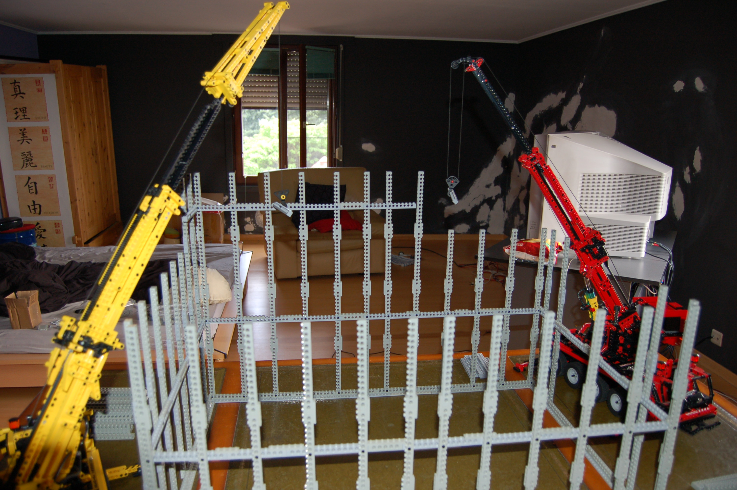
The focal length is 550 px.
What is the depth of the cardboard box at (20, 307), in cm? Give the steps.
Edge pixels: (23, 290), (23, 328)
Real size ≈ 17.9 cm
Apparent size = 328 - 290 = 38 px
Distance = focal length * real size / apparent size = 550 * 17.9 / 38 = 259.1 cm
